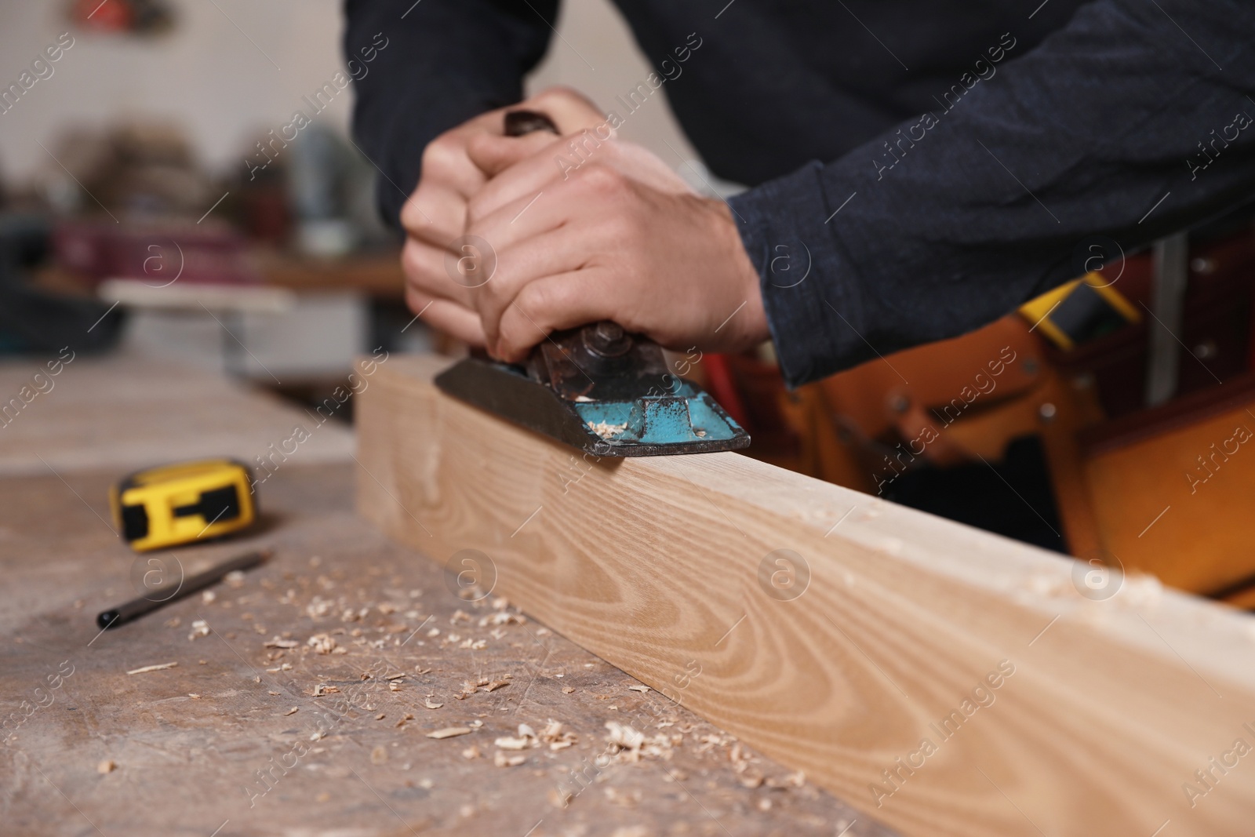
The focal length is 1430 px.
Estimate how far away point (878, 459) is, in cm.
100.7
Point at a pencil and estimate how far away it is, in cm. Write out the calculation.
Pixel: (180, 590)
Opposite edges: (97, 624), (269, 551)
Apparent span = √((269 − 97)² + (624 − 551)²) = 187 px
Physical span ≈ 9.5 cm
Distance from the camera = focal length × physical span ÷ apparent span = 1430 × 9.5 ÷ 187 = 72.6 cm
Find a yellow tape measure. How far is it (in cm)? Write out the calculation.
Pixel: (183, 504)
Opposite edges: (113, 514), (251, 491)
Apparent span = √((251 − 113)² + (514 − 491)²) = 140 px
Physical span ≈ 8.1 cm
Distance from the camera = focal length × physical span ÷ apparent span = 1430 × 8.1 ÷ 140 = 82.7 cm
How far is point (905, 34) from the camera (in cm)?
91.4
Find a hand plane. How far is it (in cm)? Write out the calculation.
Pixel: (596, 384)
Opposite edges: (471, 357), (734, 449)
Apparent span = √((734 − 471)² + (449 − 357)²) = 279 px
Physical span ≈ 13.6 cm
Distance from the camera = focal length × physical span ÷ apparent span = 1430 × 13.6 ÷ 279 = 69.7 cm
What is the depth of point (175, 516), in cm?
82.3
